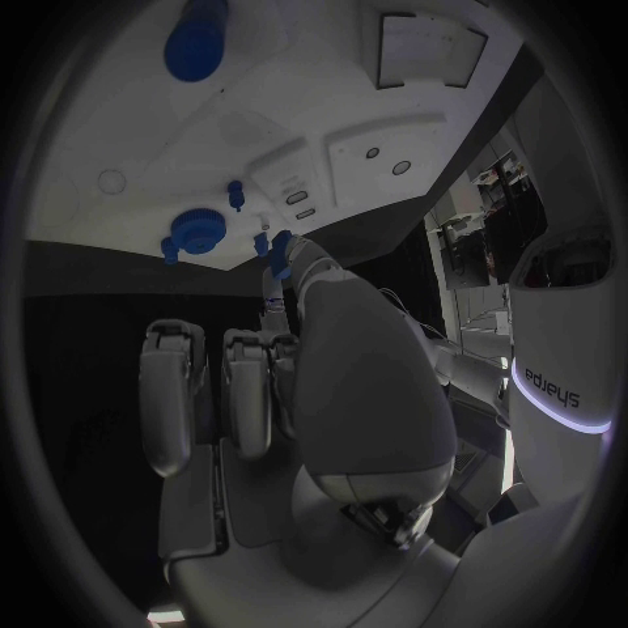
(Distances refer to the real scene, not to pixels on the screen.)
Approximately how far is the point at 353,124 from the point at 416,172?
113 millimetres

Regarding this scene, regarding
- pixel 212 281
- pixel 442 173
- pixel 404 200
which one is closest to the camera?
pixel 442 173

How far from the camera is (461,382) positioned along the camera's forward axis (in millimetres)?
411

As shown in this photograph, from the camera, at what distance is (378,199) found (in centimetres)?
22.3

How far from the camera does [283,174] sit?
133mm

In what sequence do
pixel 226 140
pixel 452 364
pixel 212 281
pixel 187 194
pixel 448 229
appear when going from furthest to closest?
pixel 448 229 → pixel 452 364 → pixel 212 281 → pixel 187 194 → pixel 226 140

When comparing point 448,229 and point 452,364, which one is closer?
point 452,364

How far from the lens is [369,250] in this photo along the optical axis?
546 millimetres

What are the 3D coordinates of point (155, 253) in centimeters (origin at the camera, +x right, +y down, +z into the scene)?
(-19.2, -6.0, 16.2)

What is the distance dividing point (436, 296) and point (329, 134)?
4.989ft

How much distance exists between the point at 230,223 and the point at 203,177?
0.08 m

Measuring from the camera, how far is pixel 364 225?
1.076 ft

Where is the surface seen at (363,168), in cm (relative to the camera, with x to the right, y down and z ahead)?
(5.3, -11.6, 14.8)

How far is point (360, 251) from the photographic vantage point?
20.80 inches

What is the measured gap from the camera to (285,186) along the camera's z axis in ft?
0.49

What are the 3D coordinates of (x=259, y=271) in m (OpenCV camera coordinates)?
(-0.120, -0.081, 0.406)

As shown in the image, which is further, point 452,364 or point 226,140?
point 452,364

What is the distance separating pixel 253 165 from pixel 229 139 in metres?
0.03

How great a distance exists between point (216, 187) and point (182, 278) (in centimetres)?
21.3

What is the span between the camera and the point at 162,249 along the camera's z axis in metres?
0.15

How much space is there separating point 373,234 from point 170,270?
1.391 ft

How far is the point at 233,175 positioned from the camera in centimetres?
12.3

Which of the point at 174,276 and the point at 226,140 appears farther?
the point at 174,276
